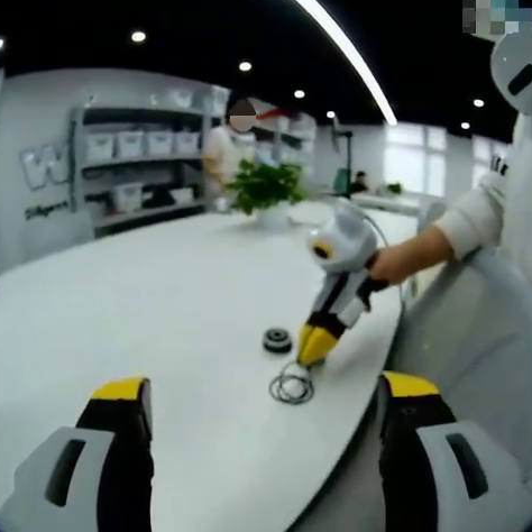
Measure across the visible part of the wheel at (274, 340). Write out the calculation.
Actual size ≈ 4.0 cm
Edges: (263, 340), (291, 340)
Size in pixels = 291 − 263 = 28 px
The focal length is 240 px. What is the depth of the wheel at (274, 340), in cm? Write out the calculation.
Distance = focal length × actual size / size in pixels = 240 × 4.0 / 28 = 34.3 cm
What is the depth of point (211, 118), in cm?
236.9
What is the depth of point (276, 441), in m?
0.195
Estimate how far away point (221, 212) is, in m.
1.457
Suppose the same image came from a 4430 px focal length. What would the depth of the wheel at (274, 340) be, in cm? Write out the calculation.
Distance = focal length × actual size / size in pixels = 4430 × 4.0 / 28 = 632.9 cm
